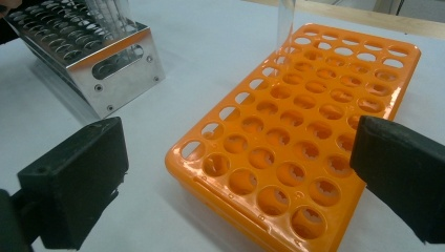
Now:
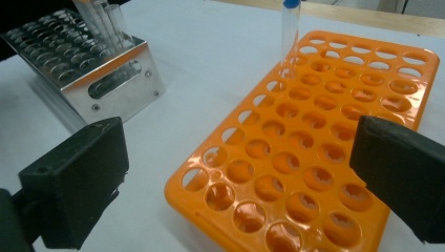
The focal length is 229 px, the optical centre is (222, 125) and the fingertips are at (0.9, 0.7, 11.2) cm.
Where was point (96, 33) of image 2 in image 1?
[99, 17]
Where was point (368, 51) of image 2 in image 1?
[357, 44]
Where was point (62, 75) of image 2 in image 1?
[67, 54]
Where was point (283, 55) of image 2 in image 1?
[278, 43]
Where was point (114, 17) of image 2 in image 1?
[120, 2]
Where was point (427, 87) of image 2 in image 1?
[408, 76]
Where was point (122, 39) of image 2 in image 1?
[125, 24]
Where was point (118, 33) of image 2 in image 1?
[121, 18]
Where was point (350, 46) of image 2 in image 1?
[340, 39]
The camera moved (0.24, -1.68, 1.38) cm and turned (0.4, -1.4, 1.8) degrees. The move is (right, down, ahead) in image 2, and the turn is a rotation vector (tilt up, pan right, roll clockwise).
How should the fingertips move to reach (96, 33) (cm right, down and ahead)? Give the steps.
Same point in image 1: (99, 17)
Lens distortion: small
Without the rotation = (99, 17) rotated by (-0.4, 1.4, -1.8) degrees = (103, 24)
Shift in y = 24 - 33 = -9 px, too small to triangulate
Estimated depth ≈ 27.1 cm
Right of the camera ≈ -15.1 cm
Down from the camera ≈ -11.1 cm
Offset = (right, down, depth) - fingertips = (-15.1, -11.1, 27.1) - (0.9, 0.7, 11.2) = (-16.0, -11.8, 15.9) cm
Would closing now pinch that exact spot? no
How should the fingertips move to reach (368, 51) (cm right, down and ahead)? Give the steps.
Same point in image 1: (357, 44)
Lens distortion: small, but the shift is too small to rely on once the turn is undone
Estimated depth ≈ 24.2 cm
Right of the camera ≈ 15.7 cm
Down from the camera ≈ -7.9 cm
Offset = (right, down, depth) - fingertips = (15.7, -7.9, 24.2) - (0.9, 0.7, 11.2) = (14.8, -8.6, 13.0) cm
Would closing now pinch that exact spot? no
